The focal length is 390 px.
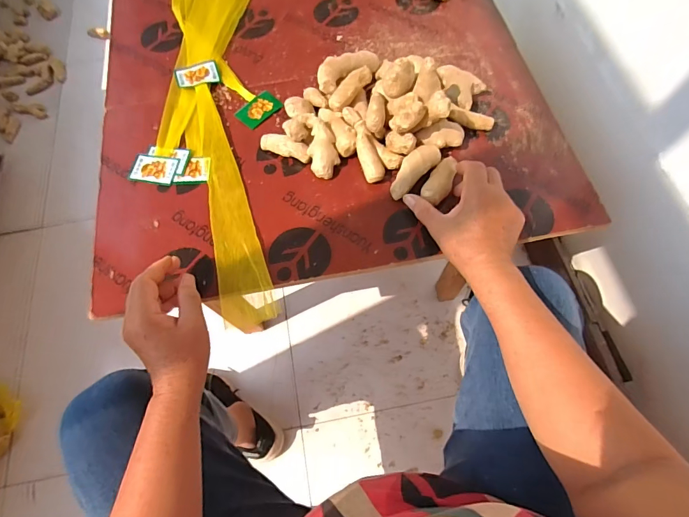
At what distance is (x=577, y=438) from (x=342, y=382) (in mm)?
583

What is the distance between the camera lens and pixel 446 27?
617 millimetres

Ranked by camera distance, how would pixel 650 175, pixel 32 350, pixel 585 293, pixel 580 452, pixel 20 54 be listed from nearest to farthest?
pixel 580 452, pixel 650 175, pixel 585 293, pixel 32 350, pixel 20 54

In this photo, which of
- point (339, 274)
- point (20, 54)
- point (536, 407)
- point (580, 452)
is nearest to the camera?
point (580, 452)

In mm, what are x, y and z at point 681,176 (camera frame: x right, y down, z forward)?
(477, -116, 554)

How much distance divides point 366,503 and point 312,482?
478 millimetres

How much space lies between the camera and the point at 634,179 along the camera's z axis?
636 mm

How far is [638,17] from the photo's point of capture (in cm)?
57.9

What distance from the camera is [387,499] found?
1.173ft

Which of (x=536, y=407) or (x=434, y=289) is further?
(x=434, y=289)

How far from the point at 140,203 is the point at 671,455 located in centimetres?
58.3

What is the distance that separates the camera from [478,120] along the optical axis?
1.681ft

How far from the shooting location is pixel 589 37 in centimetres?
67.9

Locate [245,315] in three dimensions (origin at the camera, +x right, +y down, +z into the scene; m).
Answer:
(-0.225, 0.130, 0.889)

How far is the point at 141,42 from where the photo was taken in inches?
23.82

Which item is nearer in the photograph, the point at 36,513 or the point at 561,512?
the point at 561,512

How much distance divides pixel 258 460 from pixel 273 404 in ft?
0.392

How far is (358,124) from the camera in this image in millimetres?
493

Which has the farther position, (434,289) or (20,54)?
(20,54)

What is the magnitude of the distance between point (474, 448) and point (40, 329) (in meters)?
0.964

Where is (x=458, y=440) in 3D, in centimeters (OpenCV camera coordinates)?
(13.2, 21.2, 45.5)

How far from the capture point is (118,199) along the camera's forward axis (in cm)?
49.5

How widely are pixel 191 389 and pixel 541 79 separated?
87.4 centimetres
